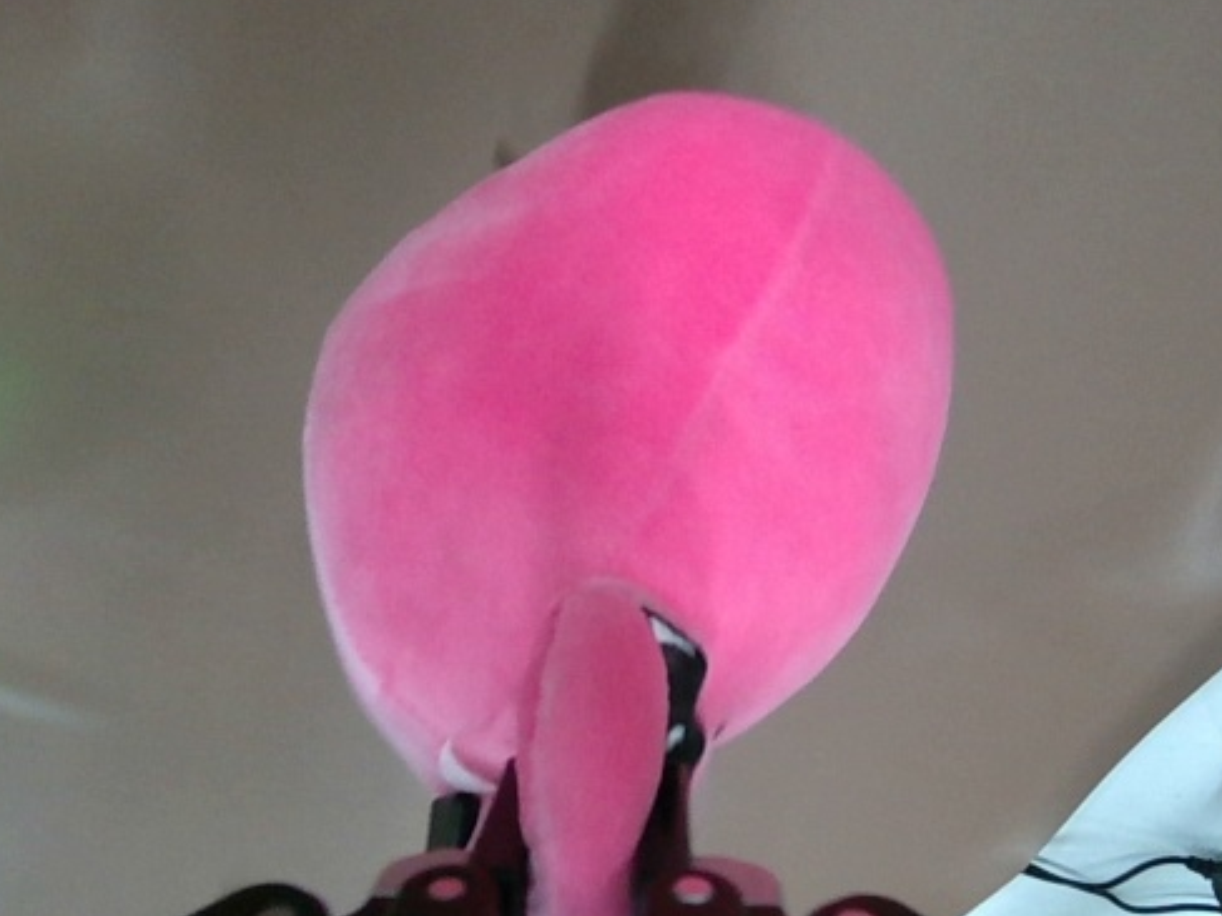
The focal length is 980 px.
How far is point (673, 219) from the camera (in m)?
0.220
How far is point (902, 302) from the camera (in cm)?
23.4
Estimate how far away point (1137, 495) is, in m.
0.647
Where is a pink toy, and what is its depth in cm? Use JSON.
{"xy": [638, 382], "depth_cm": 19.2}
